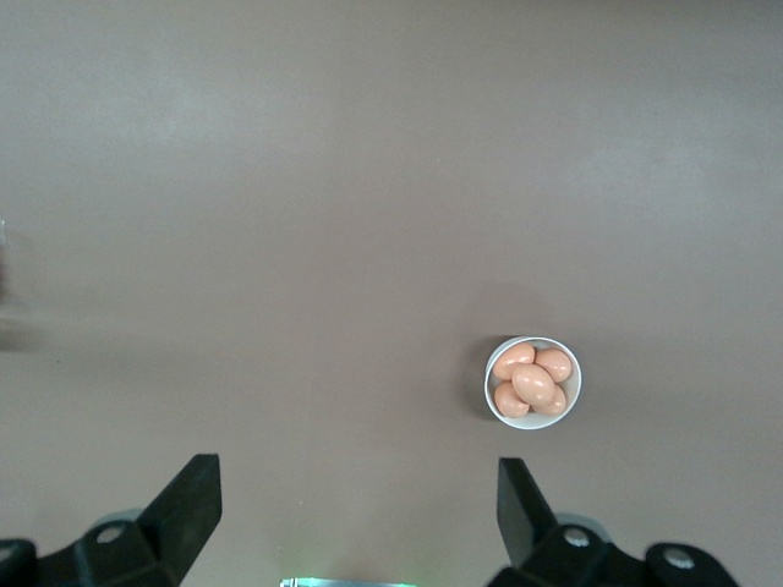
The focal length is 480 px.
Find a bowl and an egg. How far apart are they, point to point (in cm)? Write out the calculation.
Bowl: pixel (534, 421), depth ≈ 58.5 cm
Egg: pixel (520, 354), depth ≈ 57.7 cm
Difference across the image ≈ 8.7 cm
Depth difference = 58.5 - 57.7 = 0.8 cm
Distance = sqrt(difference across the image^2 + depth difference^2) = sqrt(8.7^2 + 0.8^2) = 8.7 cm
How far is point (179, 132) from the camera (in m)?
0.547
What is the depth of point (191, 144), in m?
0.550
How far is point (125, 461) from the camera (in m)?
0.619
